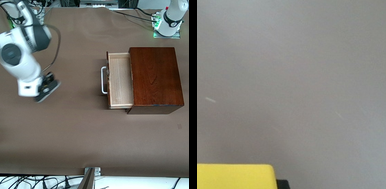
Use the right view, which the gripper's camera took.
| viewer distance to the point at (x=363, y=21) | 39.3 cm |
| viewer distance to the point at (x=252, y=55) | 38.0 cm |
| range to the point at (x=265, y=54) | 38.2 cm |
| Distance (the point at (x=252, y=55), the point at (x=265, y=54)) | 2.0 cm |
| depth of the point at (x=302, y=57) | 38.9 cm |
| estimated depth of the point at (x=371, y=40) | 39.8 cm |
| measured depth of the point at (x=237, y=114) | 38.8 cm |
